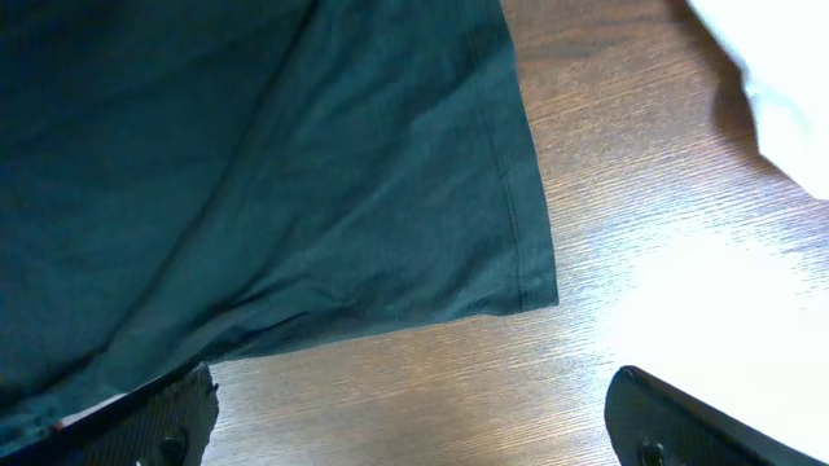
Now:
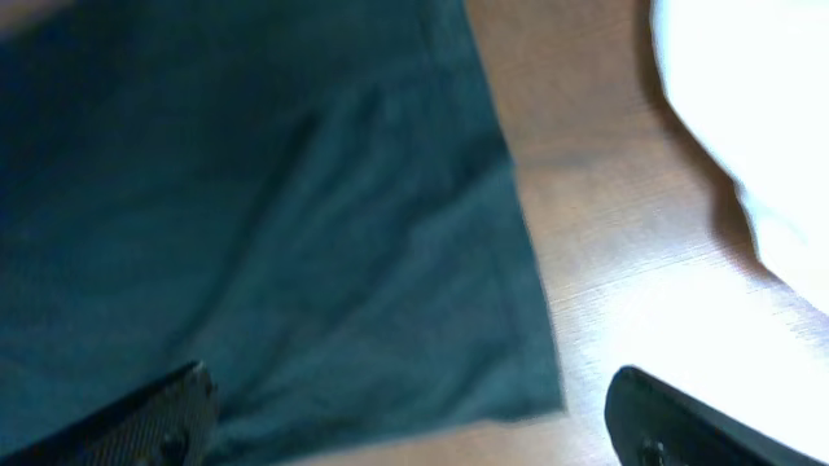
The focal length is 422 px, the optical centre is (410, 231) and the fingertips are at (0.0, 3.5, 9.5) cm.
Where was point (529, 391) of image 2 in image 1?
[524, 286]
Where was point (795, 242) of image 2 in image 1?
[798, 129]
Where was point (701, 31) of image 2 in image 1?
out of view
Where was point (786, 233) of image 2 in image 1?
[790, 120]
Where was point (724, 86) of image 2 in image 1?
out of view
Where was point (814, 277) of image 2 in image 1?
[814, 166]
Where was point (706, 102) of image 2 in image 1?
out of view
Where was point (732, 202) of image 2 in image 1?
[737, 93]
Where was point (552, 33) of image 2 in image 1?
out of view
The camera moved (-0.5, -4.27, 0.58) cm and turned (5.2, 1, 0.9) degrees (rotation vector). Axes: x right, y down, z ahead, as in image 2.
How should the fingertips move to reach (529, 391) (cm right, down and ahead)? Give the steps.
Match in image 1: (524, 286)
Lens distortion: small
With the camera's turn undone = (524, 286) rotated by (-5.2, -1, -0.9) degrees = (519, 323)
Shift in y = 323 - 391 = -68 px
Pixels from centre = 323 - 231 = 92 px
Depth = (focal length × move down - pixels from centre × move ahead) / shift = (422 × (-4.27) - 92 × 0.58) / (-68) = (-1801.94 - 53.36) / (-68) = -1855.3 / (-68) = 27.3 cm
Right of the camera = (x - centre x) × depth / focal length = (529 - 410) × 27.3 / 422 = 7.7 cm
Down from the camera = (y - centre y) × depth / focal length = (391 - 231) × 27.3 / 422 = 10.4 cm
Offset = (right, down, depth) - fingertips = (7.7, 10.4, 27.3) - (0.0, 3.5, 9.5) = (7.7, 6.9, 17.8) cm
If I closed now, would that point be between the fingertips? no
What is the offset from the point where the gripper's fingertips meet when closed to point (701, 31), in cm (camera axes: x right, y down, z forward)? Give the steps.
Match in image 1: out of view, so can't triangulate
Depth ≈ 21.6 cm
Right of the camera ≈ 15.1 cm
Down from the camera ≈ -10.4 cm
Offset = (right, down, depth) - fingertips = (15.1, -10.4, 21.6) - (0.0, 3.5, 9.5) = (15.1, -13.9, 12.1) cm
If I closed now, would that point be between the fingertips? no
